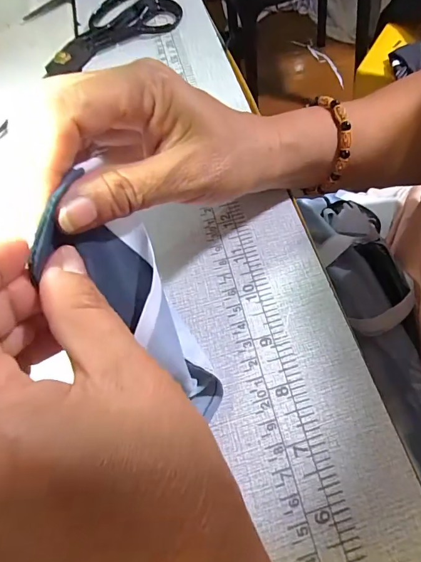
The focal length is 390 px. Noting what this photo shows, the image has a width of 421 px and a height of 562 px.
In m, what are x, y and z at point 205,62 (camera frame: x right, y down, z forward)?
(-0.002, -0.187, 0.324)

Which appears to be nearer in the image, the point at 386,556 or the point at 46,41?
the point at 386,556

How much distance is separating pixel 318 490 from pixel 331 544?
0.061 feet

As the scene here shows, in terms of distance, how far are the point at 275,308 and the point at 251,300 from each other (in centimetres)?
1.4

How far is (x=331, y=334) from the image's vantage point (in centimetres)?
19.8

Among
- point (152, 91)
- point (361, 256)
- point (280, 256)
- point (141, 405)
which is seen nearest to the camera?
point (141, 405)

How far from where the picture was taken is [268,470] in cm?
17.6

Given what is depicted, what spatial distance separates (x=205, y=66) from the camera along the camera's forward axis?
321mm

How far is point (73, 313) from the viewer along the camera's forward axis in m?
0.132

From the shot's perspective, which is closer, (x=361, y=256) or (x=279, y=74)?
(x=361, y=256)

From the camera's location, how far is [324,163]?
8.86 inches

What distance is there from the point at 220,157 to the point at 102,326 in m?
0.087

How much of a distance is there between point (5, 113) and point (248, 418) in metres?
0.293

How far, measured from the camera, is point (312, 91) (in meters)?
1.387

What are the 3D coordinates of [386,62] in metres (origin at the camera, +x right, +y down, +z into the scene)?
(0.338, -0.418, 0.682)

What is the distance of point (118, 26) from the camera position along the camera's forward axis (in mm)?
351

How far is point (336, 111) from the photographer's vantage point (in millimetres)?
217

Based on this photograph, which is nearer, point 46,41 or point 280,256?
point 280,256

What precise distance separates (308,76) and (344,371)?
1460 millimetres

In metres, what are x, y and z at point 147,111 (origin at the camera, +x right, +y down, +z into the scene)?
(-0.024, -0.067, 0.154)

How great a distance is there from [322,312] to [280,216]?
6.7cm

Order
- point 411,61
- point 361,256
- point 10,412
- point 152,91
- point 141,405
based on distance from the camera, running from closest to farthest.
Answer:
point 10,412, point 141,405, point 152,91, point 361,256, point 411,61

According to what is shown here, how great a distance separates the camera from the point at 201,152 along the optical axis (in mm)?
164
